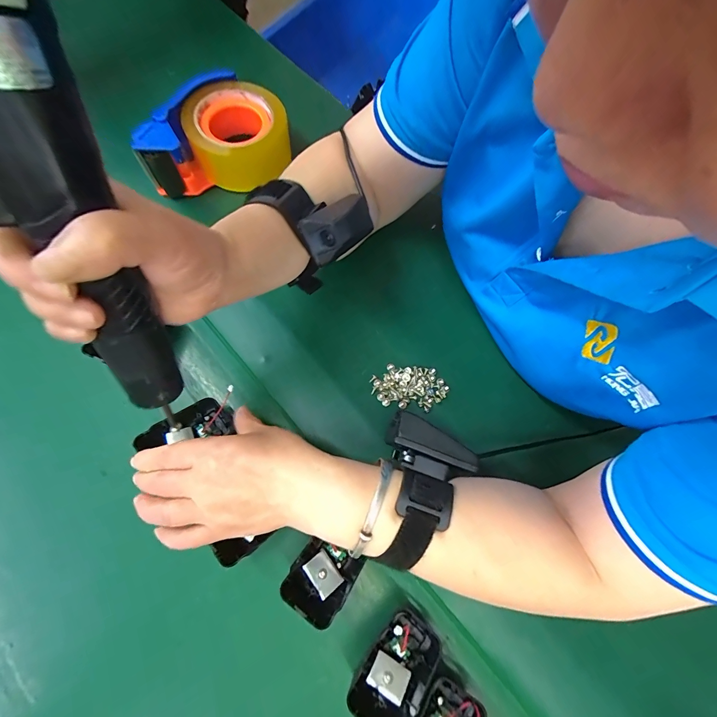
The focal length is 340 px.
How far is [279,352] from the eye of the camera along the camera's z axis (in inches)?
13.05

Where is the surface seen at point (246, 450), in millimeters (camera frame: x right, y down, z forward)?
(-74, 60, 223)

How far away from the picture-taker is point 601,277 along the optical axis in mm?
188

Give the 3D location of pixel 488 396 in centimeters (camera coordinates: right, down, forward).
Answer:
(12.5, 3.6, 32.6)

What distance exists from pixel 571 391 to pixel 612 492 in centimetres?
7.8

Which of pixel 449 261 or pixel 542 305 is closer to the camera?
pixel 542 305

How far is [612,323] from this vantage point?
21.7 centimetres

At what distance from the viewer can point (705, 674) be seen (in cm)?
26.3

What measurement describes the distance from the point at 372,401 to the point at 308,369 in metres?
0.07

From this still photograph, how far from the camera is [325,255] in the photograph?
230mm

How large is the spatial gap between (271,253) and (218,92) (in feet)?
0.87

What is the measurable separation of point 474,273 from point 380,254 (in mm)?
102

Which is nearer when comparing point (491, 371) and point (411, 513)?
point (411, 513)

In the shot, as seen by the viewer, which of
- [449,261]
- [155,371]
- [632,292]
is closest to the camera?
[632,292]

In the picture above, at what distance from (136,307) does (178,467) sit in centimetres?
11.8

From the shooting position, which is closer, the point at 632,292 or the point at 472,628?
the point at 632,292

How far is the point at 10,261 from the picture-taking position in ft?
0.45

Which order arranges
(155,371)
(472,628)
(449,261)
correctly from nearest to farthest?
(155,371), (472,628), (449,261)

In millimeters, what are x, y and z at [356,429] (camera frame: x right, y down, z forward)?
(-1, 65, 309)

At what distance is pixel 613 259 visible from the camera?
190 millimetres

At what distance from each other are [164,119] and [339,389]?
31.1 cm

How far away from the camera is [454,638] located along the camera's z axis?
0.27 metres

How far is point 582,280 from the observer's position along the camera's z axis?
0.641 feet
